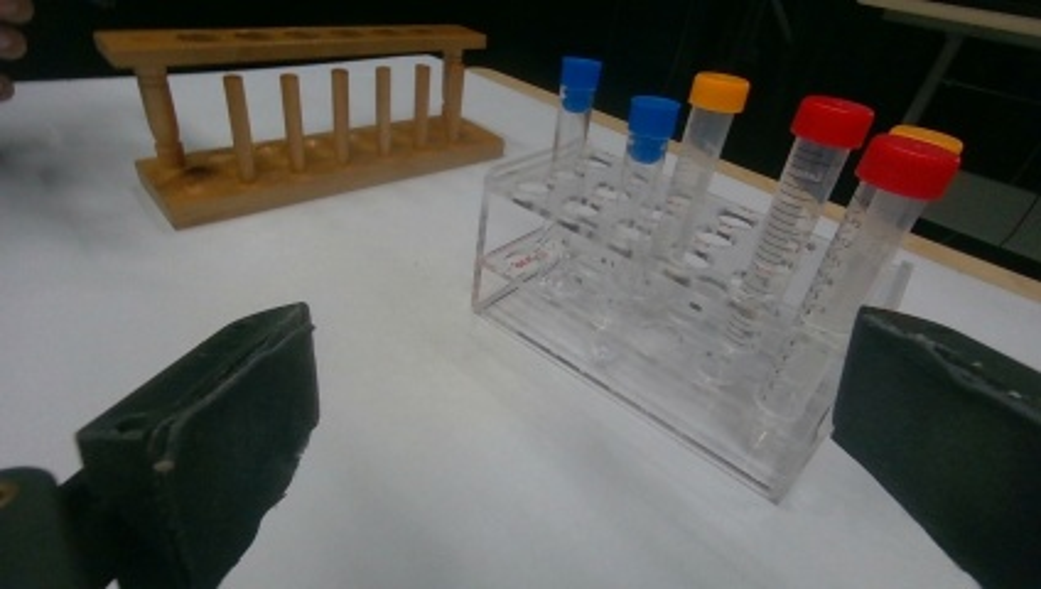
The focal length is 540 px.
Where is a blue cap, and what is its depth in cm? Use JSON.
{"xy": [651, 111], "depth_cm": 17.6}
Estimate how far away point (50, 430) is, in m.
0.179
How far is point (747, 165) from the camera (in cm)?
207.1
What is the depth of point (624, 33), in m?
1.564
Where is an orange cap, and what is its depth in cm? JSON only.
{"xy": [720, 89], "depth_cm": 20.2}
